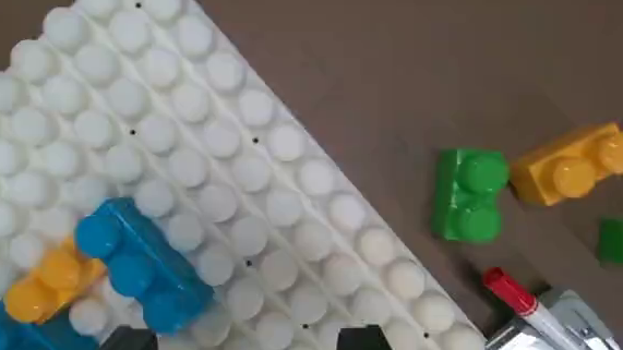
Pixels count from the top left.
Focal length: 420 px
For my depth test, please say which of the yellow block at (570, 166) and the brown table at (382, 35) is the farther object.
brown table

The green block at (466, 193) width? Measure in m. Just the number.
0.044

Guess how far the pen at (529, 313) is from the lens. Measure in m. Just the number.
0.274

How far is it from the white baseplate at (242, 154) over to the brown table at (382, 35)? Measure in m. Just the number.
0.137

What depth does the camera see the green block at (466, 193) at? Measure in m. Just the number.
0.277

